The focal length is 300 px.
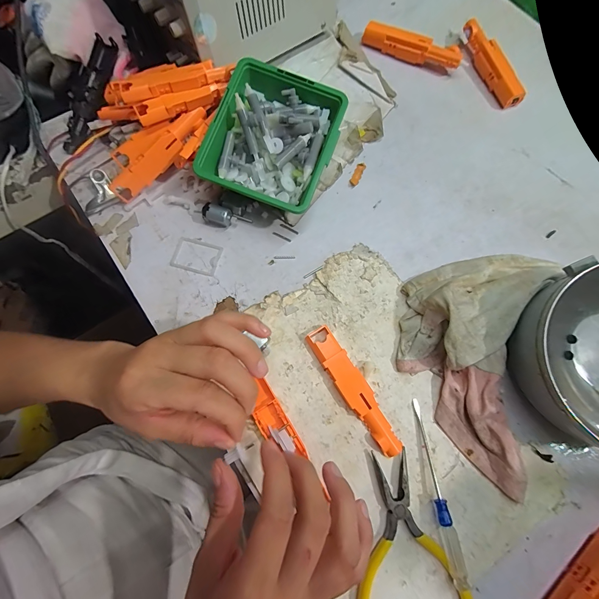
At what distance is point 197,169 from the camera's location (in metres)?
0.266

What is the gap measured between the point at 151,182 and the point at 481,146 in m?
0.361

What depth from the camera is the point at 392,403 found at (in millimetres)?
262

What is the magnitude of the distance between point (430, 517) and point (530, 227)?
0.290 meters

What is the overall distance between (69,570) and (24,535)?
0.145ft

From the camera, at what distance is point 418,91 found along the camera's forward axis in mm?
357

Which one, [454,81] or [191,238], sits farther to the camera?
[454,81]

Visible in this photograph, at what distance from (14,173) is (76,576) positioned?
0.399 metres

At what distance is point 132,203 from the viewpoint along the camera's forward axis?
1.002 ft

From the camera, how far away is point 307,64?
362 mm

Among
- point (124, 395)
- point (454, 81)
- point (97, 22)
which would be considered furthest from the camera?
point (454, 81)

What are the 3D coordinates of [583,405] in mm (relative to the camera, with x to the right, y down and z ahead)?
(217, 81, 230)

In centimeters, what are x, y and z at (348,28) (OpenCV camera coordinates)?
(6.2, -34.1, 37.9)

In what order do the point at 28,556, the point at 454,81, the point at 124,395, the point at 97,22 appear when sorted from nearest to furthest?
the point at 124,395
the point at 28,556
the point at 97,22
the point at 454,81

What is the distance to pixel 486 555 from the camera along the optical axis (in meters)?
0.232

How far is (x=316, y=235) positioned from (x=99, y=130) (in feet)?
0.805

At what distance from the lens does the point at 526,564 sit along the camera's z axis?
23.0 cm

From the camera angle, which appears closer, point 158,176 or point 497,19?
point 158,176

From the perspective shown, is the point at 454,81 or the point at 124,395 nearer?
the point at 124,395

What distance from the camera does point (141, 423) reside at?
0.182m

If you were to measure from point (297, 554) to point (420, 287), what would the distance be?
0.732ft

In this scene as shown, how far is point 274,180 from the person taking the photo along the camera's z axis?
11.48 inches

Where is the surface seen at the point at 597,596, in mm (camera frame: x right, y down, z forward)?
(194, 194, 196)
